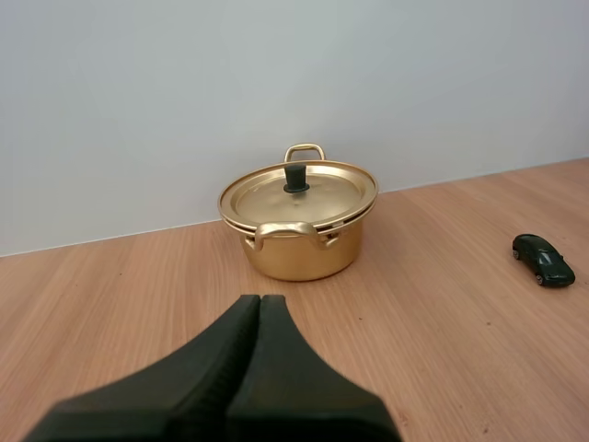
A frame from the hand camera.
Q1. If someone claimed the car is larger than the round gold metal pot at <301, 234>, would they be in error?
A1. yes

Q2. Which side of the car do I nudge, left or right, so it ends up closer to the middle of the image?
A2. right

Q3. If you subtract the horizontal image position of the car from that of the lid, measured from the left edge, is the result positive?
A3. no

